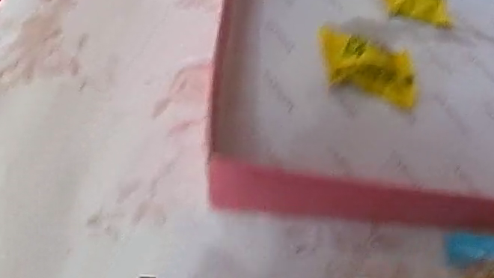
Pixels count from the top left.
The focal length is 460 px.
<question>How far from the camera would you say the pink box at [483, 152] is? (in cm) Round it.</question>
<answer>~18 cm</answer>
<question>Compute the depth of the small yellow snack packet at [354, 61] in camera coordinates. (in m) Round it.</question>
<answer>~0.18 m</answer>
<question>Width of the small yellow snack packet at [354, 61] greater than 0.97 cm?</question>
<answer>yes</answer>
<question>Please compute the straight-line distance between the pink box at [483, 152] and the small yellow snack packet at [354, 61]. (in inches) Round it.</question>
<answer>~3 in</answer>
